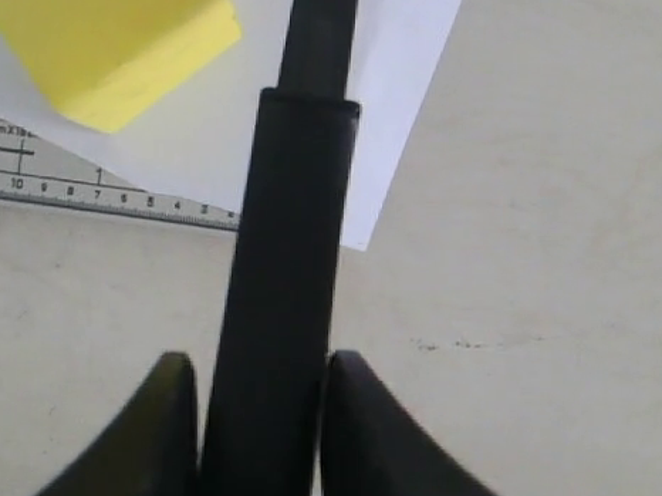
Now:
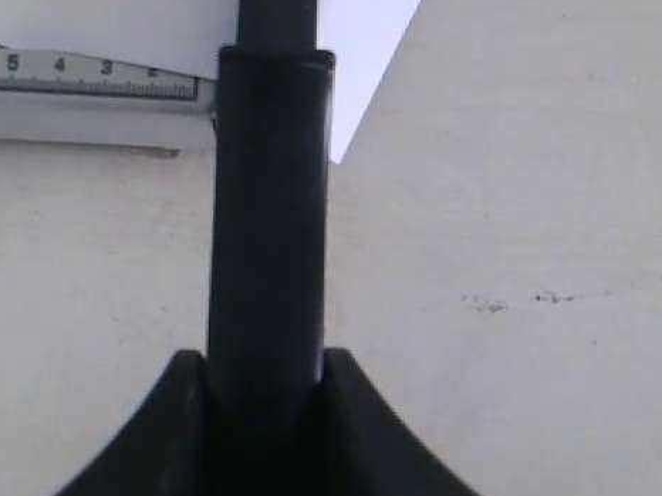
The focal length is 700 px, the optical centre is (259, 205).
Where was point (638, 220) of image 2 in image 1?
[530, 302]
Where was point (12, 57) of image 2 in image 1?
[150, 198]
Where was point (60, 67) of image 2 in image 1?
[177, 207]
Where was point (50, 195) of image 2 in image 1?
[160, 254]
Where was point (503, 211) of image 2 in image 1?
[444, 288]
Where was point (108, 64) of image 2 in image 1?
[205, 207]
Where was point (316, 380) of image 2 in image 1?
on the gripper
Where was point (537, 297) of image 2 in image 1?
[457, 343]
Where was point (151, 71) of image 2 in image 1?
[230, 214]
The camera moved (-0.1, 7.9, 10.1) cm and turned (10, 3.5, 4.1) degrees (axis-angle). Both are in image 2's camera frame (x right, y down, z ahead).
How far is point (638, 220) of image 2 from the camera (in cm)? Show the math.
Match in image 1: (530, 302)
Lens distortion: small
Without the rotation = (530, 302) rotated by (-10, -3.5, -4.1) degrees = (502, 408)
Shift in y = 408 - 220 = 188 px
Pixels from centre = 408 - 205 = 203 px
Depth = (focal length * move down - pixels from centre * move ahead) / shift = (700 * 7.9 - 203 * 10.1) / 188 = (5530 - 2050.3) / 188 = 3479.7 / 188 = 18.5 cm
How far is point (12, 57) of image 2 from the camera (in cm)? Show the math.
Match in image 1: (150, 198)
Lens distortion: small
Without the rotation = (150, 198) rotated by (-10, -3.5, -4.1) degrees = (108, 331)
Shift in y = 331 - 57 = 274 px
Pixels from centre = 331 - 205 = 126 px
Depth = (focal length * move down - pixels from centre * move ahead) / shift = (700 * 7.9 - 126 * 10.1) / 274 = (5530 - 1272.6) / 274 = 4257.4 / 274 = 15.5 cm
